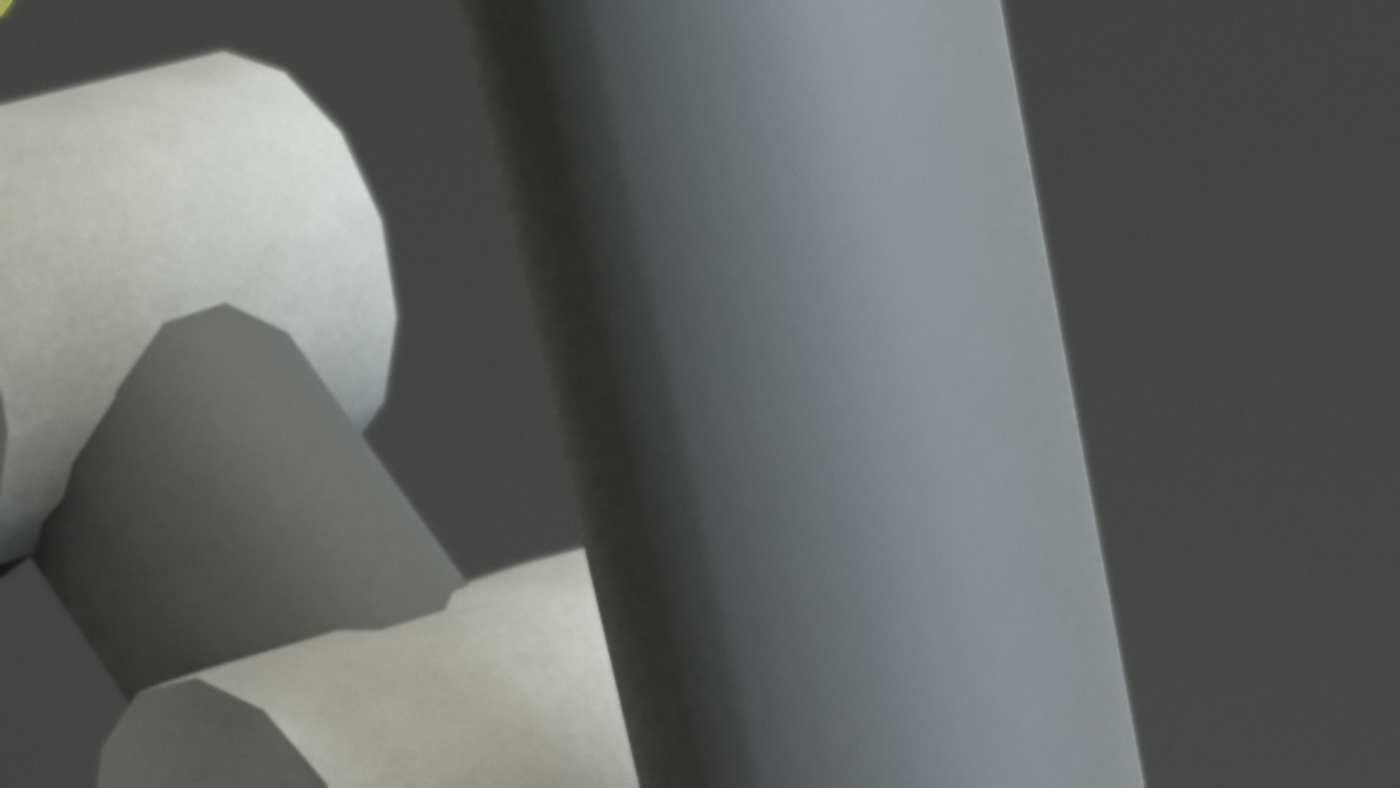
The estimated depth of pixel column 83, row 390 from the camera is 1010mm.
The estimated depth of pixel column 1387, row 734 from the camera is 1499mm.
The estimated depth of pixel column 468, row 73 from the camera is 2097mm.
The estimated depth of pixel column 885, row 570 from the camera is 814mm.
The estimated depth of pixel column 82, row 647 from the camera is 1557mm.
The estimated depth of pixel column 70, row 382 from the camera is 1008mm.
